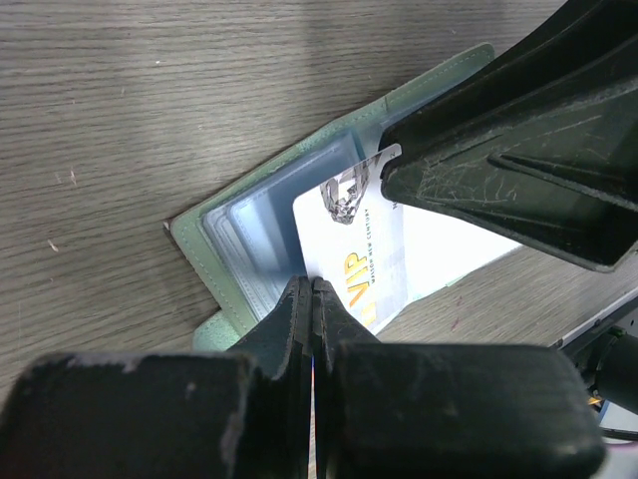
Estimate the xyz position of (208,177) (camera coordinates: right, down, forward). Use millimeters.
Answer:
(-41, -24, 143)

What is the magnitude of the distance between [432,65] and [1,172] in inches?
6.89

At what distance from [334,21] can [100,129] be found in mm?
97

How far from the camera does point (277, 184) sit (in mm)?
146

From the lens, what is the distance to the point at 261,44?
14.2 centimetres

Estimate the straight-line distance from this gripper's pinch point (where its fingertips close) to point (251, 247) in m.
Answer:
0.03

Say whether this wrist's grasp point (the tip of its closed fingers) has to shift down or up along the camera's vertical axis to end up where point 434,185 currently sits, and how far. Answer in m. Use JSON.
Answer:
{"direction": "up", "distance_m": 0.037}

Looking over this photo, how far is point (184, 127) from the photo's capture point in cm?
13.4

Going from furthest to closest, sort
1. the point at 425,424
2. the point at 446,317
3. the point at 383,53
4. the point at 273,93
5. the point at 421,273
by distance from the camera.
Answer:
the point at 446,317, the point at 421,273, the point at 383,53, the point at 273,93, the point at 425,424

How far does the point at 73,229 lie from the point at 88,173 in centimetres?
1.8

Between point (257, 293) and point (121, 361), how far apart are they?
0.13m

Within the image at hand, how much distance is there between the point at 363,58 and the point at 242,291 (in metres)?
0.11

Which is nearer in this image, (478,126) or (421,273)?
(478,126)

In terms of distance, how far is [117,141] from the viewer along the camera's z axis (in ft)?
0.41

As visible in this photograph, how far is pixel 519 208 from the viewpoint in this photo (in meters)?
0.13

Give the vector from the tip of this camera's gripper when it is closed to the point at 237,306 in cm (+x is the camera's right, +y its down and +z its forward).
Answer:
(-3.0, 0.8, 1.1)

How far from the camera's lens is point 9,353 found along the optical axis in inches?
4.81

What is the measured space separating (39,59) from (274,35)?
2.96 inches

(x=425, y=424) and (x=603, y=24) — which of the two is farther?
(x=603, y=24)

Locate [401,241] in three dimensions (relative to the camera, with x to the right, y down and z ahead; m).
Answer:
(0.037, 0.000, 0.181)

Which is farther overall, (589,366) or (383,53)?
(589,366)

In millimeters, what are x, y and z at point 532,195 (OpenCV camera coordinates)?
(71, -16, 130)

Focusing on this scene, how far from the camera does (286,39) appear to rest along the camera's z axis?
14.6 cm

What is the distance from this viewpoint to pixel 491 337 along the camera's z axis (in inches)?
10.50

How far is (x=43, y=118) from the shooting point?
0.372 feet

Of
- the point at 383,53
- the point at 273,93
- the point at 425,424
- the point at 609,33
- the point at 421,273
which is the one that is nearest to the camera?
the point at 425,424

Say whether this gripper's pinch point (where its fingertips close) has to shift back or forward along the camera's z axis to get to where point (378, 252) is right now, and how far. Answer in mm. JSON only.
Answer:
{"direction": "forward", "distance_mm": 22}
